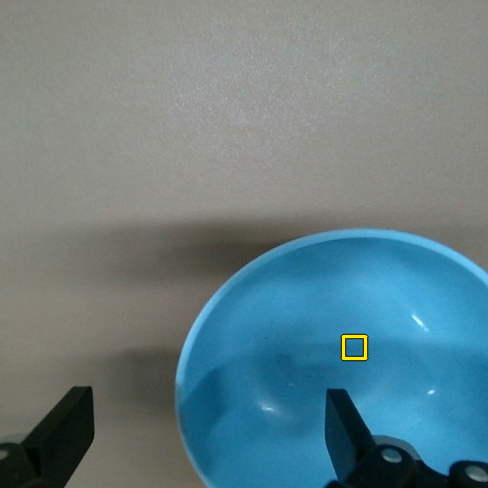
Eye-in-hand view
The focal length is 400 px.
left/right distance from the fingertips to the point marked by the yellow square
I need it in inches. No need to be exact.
3 right
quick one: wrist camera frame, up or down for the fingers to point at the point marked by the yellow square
up
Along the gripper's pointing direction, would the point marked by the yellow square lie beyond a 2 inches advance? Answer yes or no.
no
